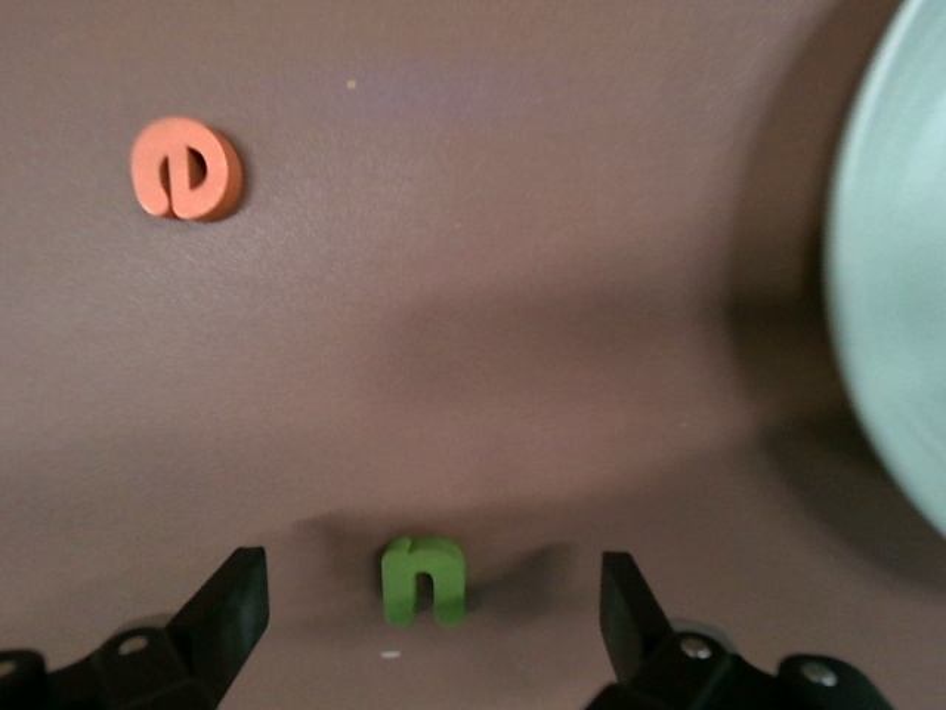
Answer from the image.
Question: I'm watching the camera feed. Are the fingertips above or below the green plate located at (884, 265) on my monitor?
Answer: Below.

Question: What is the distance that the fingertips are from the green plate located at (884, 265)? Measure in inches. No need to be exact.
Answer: About 6 inches.

